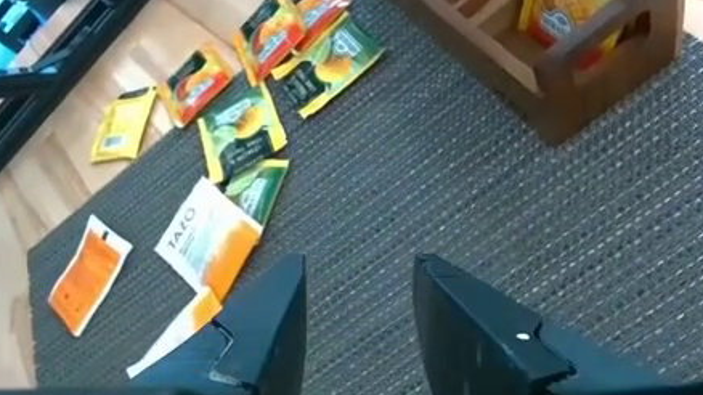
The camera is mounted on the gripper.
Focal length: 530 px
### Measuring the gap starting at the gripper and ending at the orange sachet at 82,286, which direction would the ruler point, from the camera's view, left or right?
left

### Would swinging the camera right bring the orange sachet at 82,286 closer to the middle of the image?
no

